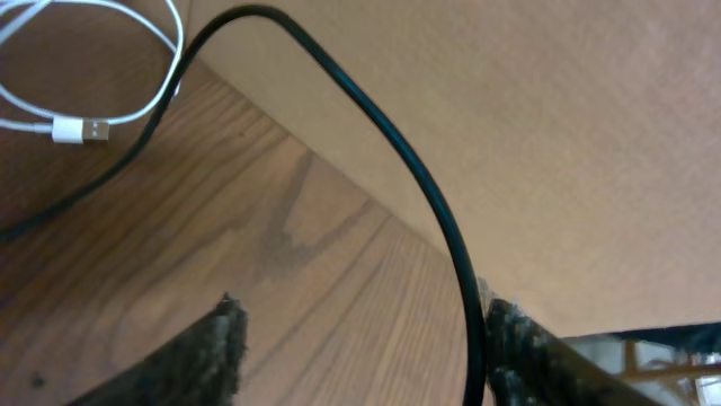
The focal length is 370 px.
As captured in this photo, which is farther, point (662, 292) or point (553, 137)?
point (662, 292)

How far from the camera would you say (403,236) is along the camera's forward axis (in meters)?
0.300

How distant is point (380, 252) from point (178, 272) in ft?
0.463

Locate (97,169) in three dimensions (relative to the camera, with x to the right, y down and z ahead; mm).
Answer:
(-148, -18, 207)

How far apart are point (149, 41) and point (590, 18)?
0.267 meters

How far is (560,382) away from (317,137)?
23.8 centimetres

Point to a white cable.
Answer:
(78, 133)

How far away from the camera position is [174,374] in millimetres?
65

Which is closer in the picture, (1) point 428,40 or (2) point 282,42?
(1) point 428,40

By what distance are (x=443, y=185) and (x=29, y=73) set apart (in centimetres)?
26.1

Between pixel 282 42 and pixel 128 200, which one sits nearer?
pixel 128 200

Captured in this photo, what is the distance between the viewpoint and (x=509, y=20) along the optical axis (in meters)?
0.166

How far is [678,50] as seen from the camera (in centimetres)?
14.7

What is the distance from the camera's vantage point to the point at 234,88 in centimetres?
27.4

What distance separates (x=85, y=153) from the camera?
20.7 centimetres

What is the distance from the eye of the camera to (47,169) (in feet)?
0.640

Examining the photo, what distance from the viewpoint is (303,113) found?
264 millimetres

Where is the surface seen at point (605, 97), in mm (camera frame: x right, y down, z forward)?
(118, -49, 171)
